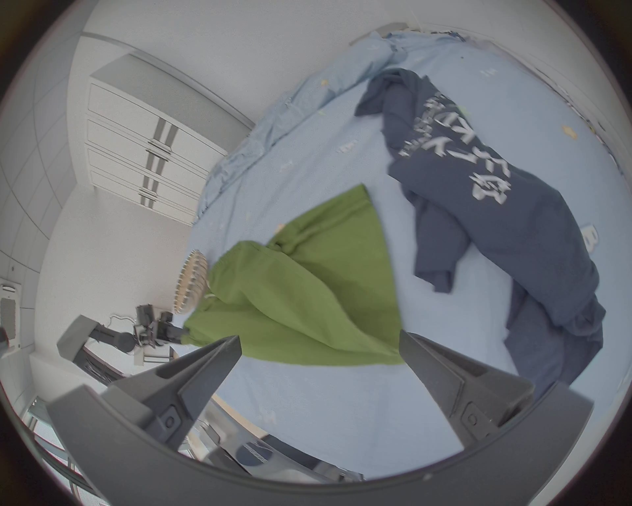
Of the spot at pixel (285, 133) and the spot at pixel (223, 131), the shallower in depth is the spot at pixel (285, 133).
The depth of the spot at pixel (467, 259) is 150 mm.
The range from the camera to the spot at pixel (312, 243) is 285 mm.
